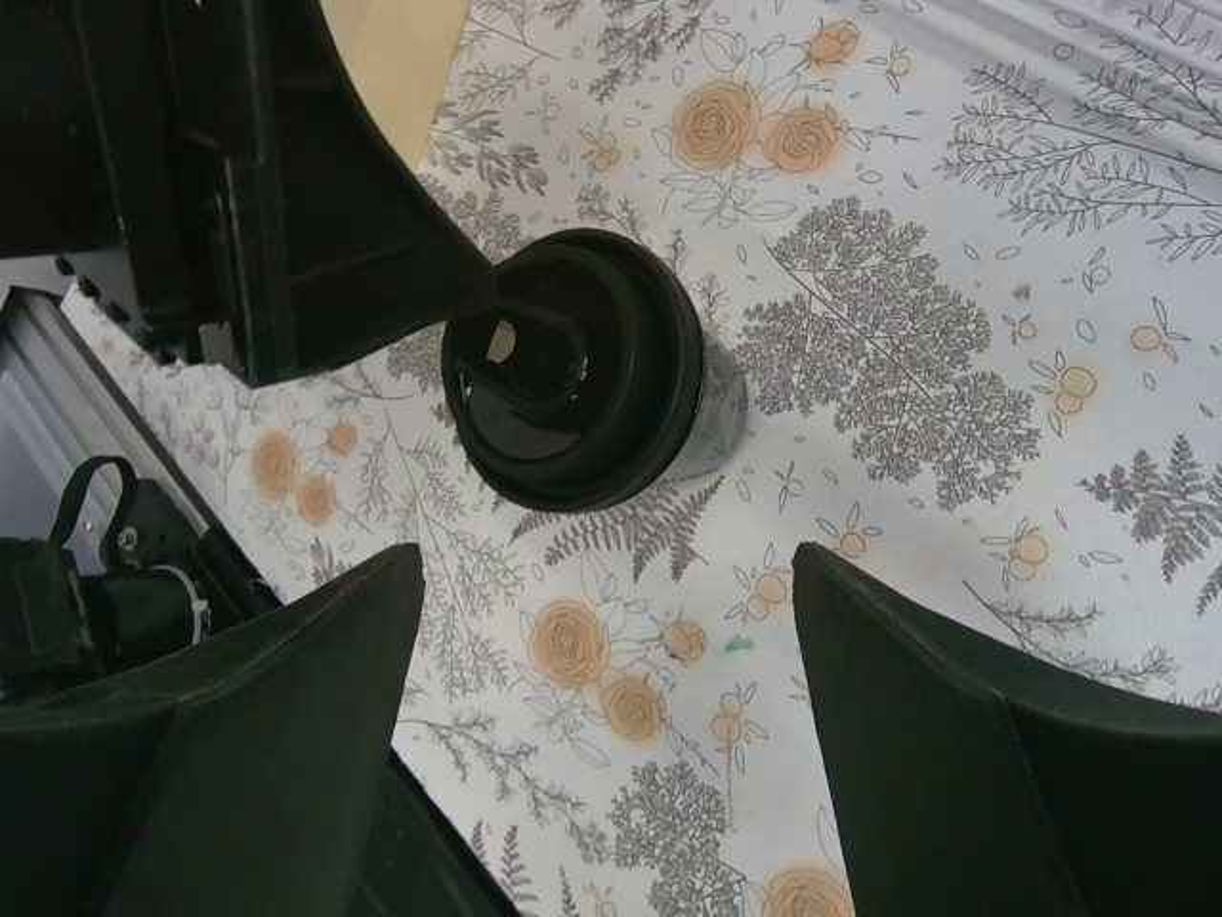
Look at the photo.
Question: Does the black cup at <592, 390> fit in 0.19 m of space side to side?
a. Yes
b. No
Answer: a. Yes

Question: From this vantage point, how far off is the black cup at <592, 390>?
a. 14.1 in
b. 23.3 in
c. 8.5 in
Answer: c. 8.5 in

